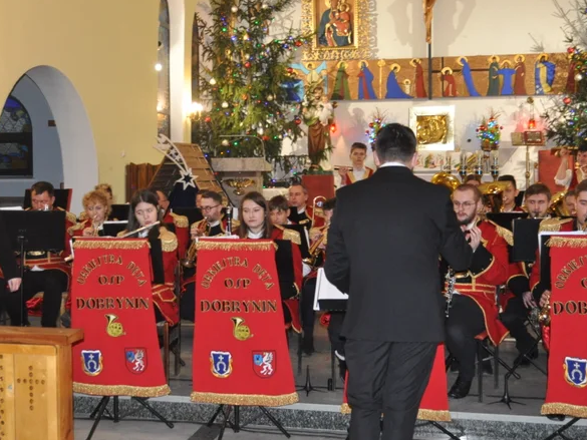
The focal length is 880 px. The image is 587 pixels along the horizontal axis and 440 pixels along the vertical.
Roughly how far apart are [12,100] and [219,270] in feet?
42.2

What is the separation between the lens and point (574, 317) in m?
4.75

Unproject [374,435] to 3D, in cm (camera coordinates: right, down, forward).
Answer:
(35, 95, 395)

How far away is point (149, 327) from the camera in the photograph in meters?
5.13

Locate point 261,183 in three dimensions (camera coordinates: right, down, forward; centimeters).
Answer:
(-54, -60, 1471)

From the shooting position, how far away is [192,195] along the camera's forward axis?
39.4ft

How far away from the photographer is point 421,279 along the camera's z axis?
12.7 feet

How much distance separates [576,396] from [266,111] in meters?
11.1

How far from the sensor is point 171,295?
6070mm

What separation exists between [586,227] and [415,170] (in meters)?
10.3

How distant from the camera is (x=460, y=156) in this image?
16.6m

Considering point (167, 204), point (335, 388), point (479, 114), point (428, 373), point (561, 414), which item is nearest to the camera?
point (428, 373)

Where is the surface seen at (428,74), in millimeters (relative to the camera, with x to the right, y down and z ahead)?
(2558, -2759, 16806)

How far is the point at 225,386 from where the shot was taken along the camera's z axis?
509 cm

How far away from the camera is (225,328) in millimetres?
5074

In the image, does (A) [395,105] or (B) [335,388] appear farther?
(A) [395,105]

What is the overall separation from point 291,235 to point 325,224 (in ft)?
5.77

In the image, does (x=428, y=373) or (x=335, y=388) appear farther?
(x=335, y=388)

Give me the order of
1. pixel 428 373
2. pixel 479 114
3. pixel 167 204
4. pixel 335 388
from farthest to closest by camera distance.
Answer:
pixel 479 114
pixel 167 204
pixel 335 388
pixel 428 373

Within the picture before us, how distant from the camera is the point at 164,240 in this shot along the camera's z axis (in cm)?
621

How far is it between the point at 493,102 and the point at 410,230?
43.9 ft

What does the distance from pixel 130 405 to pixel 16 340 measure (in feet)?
6.12

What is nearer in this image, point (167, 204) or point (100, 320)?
point (100, 320)
